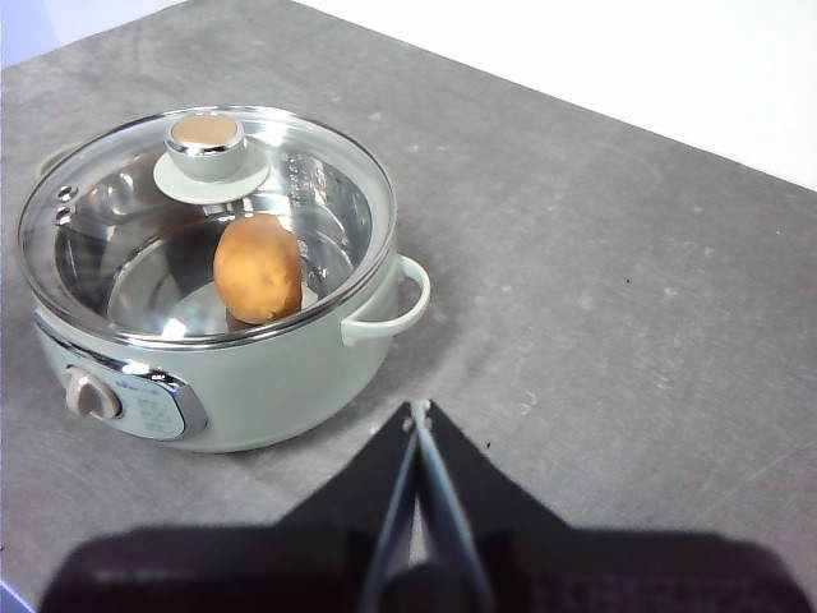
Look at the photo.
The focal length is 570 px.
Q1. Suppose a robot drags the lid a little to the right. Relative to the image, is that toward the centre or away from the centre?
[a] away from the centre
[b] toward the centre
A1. b

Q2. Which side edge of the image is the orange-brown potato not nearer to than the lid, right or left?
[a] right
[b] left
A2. b

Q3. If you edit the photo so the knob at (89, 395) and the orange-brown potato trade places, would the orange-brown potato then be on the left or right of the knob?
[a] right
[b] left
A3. b

